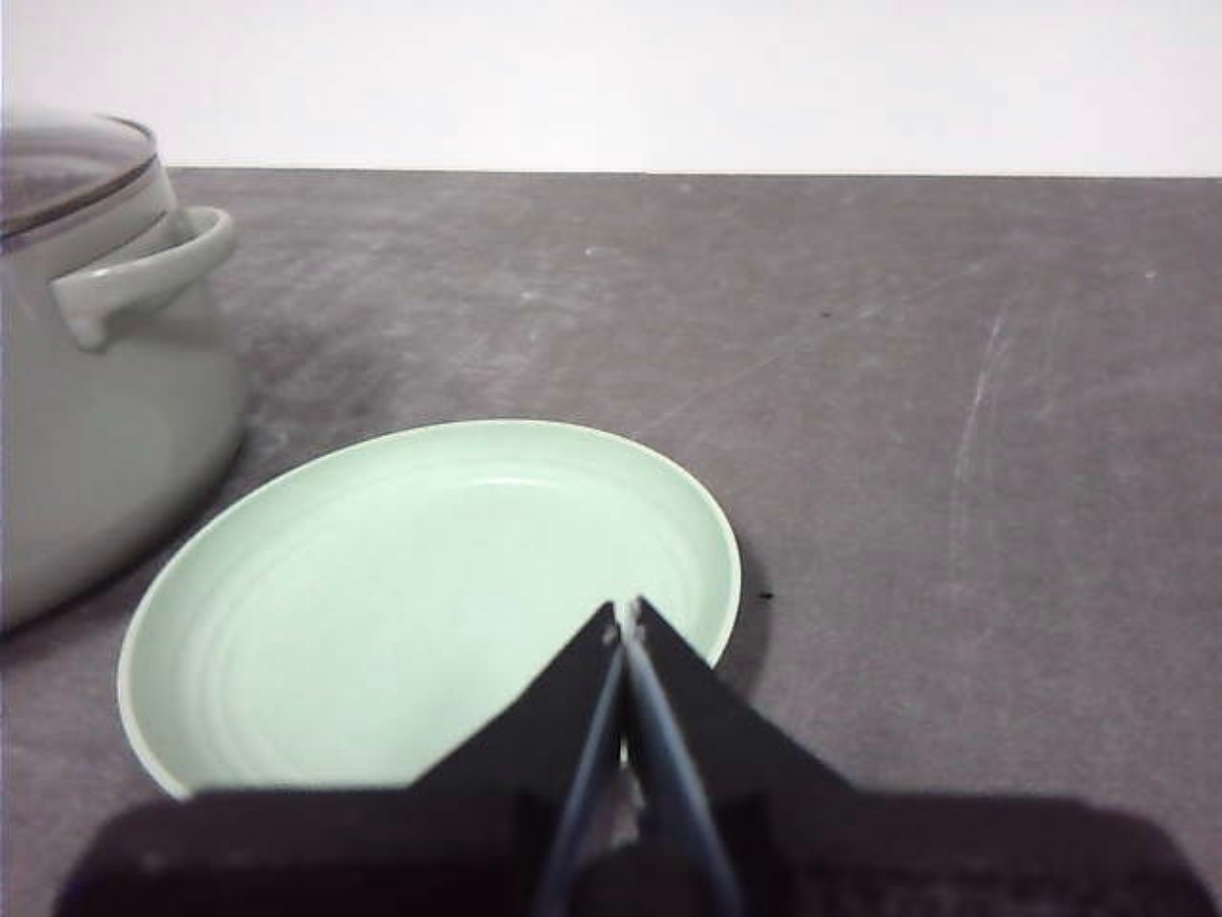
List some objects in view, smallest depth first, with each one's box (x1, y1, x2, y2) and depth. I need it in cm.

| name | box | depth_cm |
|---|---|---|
| gray cooking pot | [0, 111, 244, 629] | 30.4 |
| light green plate | [118, 420, 741, 797] | 30.8 |

